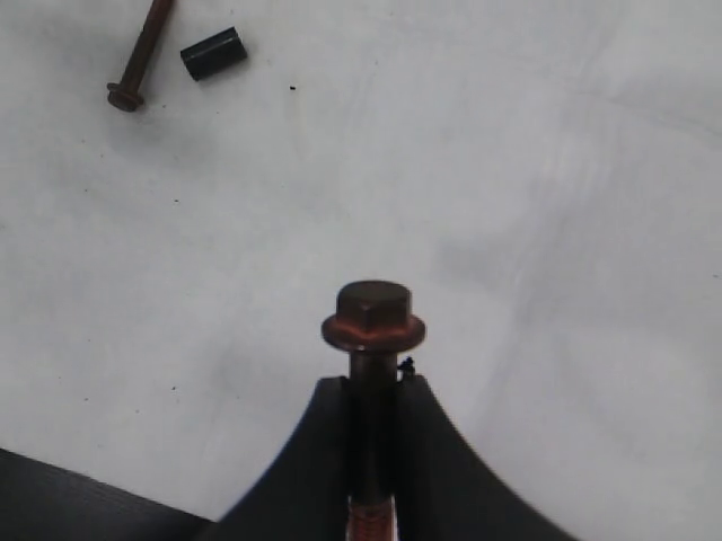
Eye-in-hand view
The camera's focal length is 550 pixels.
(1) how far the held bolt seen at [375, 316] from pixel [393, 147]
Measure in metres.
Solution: 0.243 meters
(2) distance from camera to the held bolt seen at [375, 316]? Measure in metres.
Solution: 0.097 meters
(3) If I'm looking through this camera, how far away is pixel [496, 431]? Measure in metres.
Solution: 0.318 meters
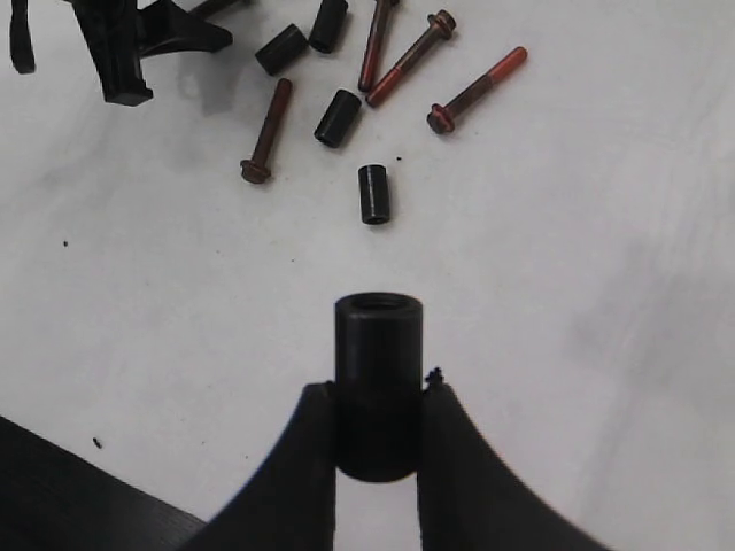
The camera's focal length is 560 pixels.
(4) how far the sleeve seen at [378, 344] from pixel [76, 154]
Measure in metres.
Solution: 0.388 meters
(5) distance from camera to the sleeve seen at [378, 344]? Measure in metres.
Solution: 0.107 meters
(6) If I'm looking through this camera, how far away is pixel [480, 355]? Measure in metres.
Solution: 0.329 meters
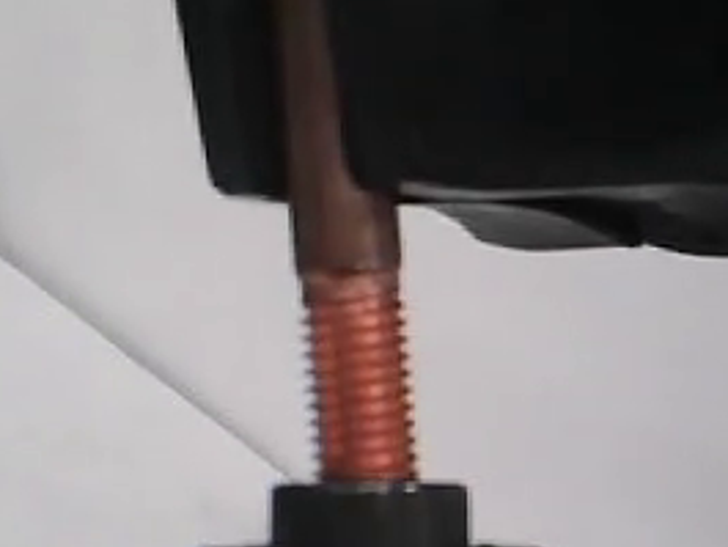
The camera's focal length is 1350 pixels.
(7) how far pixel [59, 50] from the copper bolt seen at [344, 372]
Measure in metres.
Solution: 0.813 meters
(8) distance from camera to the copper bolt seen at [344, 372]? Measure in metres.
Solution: 0.118 meters
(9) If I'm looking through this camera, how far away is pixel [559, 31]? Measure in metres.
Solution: 0.131 meters
